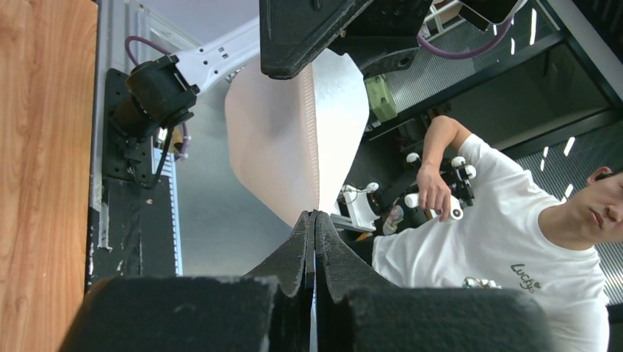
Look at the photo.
The camera is separated from the surface at (151,18) by 667 millimeters.
From the lens, the surface at (587,19) is about 3356 millimeters away.
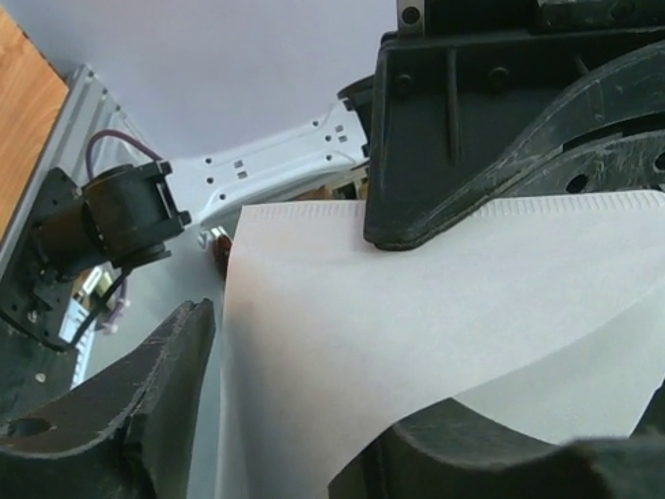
The camera is separated from the surface at (120,27) by 720 millimeters.
From the lens, the surface at (27,403) is about 460 millimeters away.
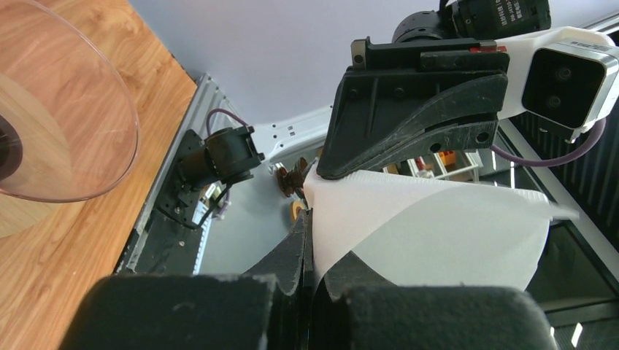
The camera is separated from the surface at (452,251) by 141 millimeters.
From the lens, the surface at (323,197) is about 145 millimeters away.
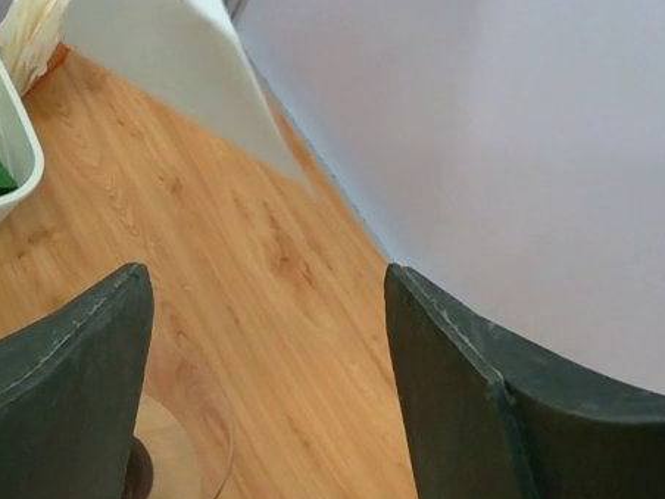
The camera is separated from the surface at (193,170) by 786 millimeters.
From the lens, the surface at (66,224) is about 644 millimeters away.
